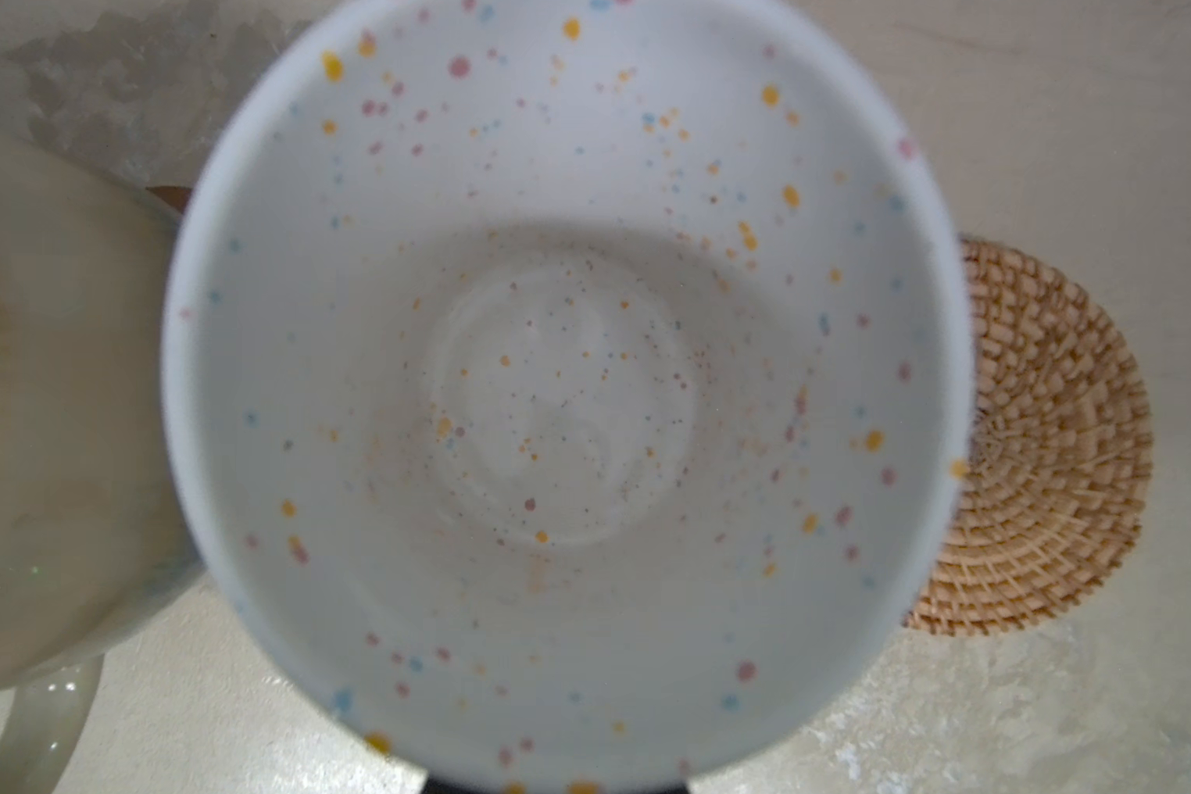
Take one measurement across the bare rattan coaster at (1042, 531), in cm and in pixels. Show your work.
True size ≈ 9.5 cm
Edge pixels: (1015, 628), (1068, 281)
Size in pixels = √((1068 − 1015)² + (628 − 281)²) = 351 px
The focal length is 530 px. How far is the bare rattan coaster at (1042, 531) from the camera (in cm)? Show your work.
Depth = focal length × true size / size in pixels = 530 × 9.5 / 351 = 14.3 cm
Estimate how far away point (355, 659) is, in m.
0.060
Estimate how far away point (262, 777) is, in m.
0.162
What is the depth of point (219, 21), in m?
0.174
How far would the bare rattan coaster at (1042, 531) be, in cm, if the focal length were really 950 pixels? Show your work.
Depth = focal length × true size / size in pixels = 950 × 9.5 / 351 = 25.7 cm
